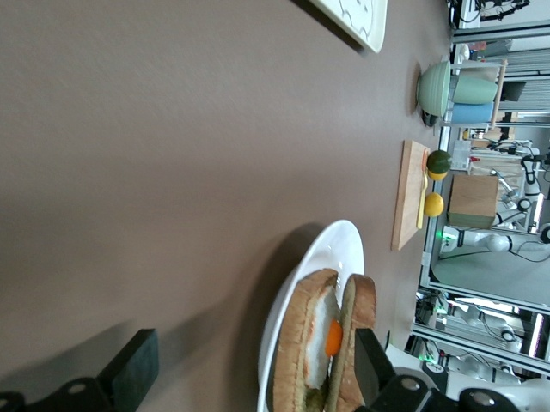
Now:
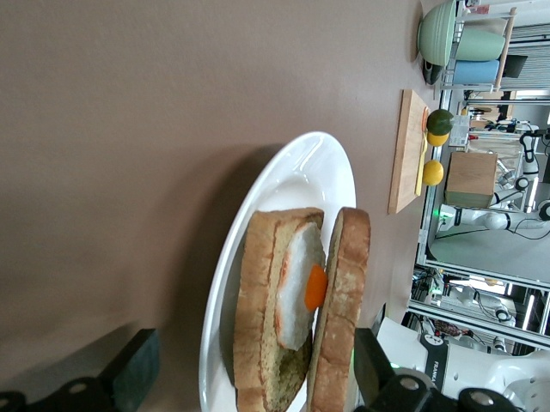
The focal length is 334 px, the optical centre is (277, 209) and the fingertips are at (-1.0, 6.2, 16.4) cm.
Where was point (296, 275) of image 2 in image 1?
[319, 332]
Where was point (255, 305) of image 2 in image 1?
[291, 358]
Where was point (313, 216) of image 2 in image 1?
[330, 280]
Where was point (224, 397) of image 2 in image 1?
out of view
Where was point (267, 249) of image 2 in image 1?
[301, 318]
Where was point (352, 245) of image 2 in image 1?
[362, 311]
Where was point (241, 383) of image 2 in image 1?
out of view
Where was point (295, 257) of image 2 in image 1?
[318, 318]
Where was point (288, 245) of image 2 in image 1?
[314, 310]
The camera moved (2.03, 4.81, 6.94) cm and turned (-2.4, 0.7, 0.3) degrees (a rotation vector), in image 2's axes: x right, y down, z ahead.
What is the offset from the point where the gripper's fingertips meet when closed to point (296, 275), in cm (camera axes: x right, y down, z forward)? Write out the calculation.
Same point in image 1: (319, 332)
Lens distortion: small
Without the rotation = (319, 332) rotated by (2.4, -0.7, -0.3) degrees = (315, 316)
Shift in y = 316 - 275 = 41 px
Pixels from centre = 316 - 209 = 107 px
Depth = (focal length × move down - pixels from centre × move ahead) / shift = (334 × 4.81 - 107 × 6.94) / 41 = (1606.54 - 742.58) / 41 = 863.96 / 41 = 21.1 cm
Right of the camera = (x - centre x) × depth / focal length = (296 - 277) × 21.1 / 334 = 1.2 cm
Down from the camera = (y - centre y) × depth / focal length = (275 - 209) × 21.1 / 334 = 4.2 cm
Offset = (right, down, depth) - fingertips = (1.2, 4.2, 21.1) - (-1.0, 6.2, 16.4) = (2.2, -2.0, 4.7) cm
If I closed now, would that point be between the fingertips? no
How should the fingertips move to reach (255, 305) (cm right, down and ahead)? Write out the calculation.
Same point in image 1: (291, 358)
Lens distortion: small
Without the rotation = (291, 358) rotated by (2.4, -0.7, -0.3) degrees = (287, 341)
Shift in y = 341 - 305 = 36 px
Pixels from centre = 341 - 209 = 132 px
Depth = (focal length × move down - pixels from centre × move ahead) / shift = (334 × 4.81 - 132 × 6.94) / 36 = (1606.54 - 916.08) / 36 = 690.46 / 36 = 19.2 cm
Right of the camera = (x - centre x) × depth / focal length = (255 - 277) × 19.2 / 334 = -1.3 cm
Down from the camera = (y - centre y) × depth / focal length = (305 - 209) × 19.2 / 334 = 5.5 cm
Offset = (right, down, depth) - fingertips = (-1.3, 5.5, 19.2) - (-1.0, 6.2, 16.4) = (-0.3, -0.7, 2.8) cm
If I closed now, would that point be between the fingertips? no
